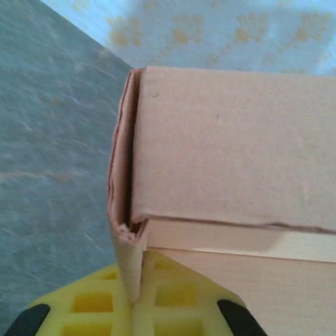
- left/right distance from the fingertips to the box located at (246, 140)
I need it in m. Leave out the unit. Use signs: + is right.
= +0.022
